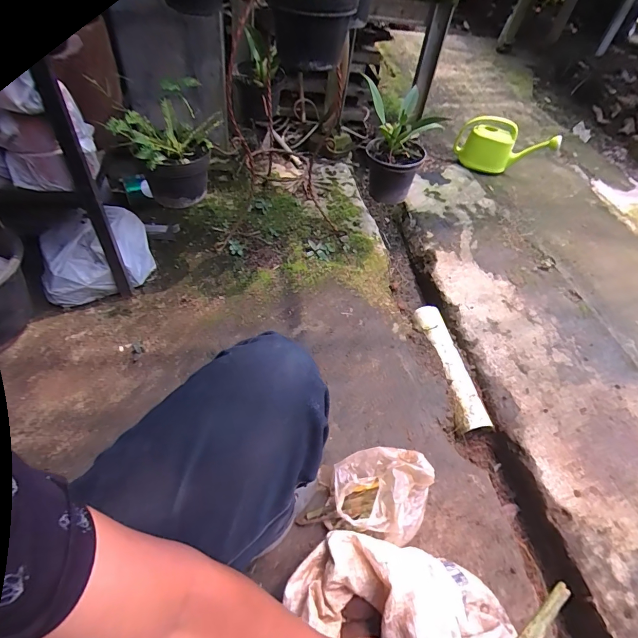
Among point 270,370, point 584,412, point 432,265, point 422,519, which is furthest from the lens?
point 432,265

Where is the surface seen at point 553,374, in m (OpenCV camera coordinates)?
(0.619, 0.146, 1.004)

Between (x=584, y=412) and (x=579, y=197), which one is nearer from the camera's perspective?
(x=584, y=412)

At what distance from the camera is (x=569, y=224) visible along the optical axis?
1.486 metres

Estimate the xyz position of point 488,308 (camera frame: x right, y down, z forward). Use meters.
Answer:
(0.512, -0.032, 1.146)

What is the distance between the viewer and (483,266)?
1273 millimetres

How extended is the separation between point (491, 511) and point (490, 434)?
0.626ft

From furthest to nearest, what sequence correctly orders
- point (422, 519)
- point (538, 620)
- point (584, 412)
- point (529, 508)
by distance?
1. point (584, 412)
2. point (529, 508)
3. point (422, 519)
4. point (538, 620)

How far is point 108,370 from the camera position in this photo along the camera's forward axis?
888 mm

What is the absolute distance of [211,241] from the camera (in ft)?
3.903

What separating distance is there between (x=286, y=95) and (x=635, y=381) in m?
1.663

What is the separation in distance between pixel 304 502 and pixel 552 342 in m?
0.823

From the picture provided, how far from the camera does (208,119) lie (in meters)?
0.857

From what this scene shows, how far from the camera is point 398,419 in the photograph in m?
0.887

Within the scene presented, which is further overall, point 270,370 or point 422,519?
point 422,519

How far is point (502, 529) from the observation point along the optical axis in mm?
753

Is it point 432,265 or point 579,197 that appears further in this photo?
point 579,197

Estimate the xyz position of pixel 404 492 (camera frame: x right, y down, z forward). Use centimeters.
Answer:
(15.9, 32.3, 70.6)

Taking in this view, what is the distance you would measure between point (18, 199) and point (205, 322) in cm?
47.7

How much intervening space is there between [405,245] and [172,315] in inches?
33.39

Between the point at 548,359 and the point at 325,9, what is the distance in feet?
3.177

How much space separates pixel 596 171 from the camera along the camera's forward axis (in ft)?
6.097

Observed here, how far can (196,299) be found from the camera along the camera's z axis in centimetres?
106.1
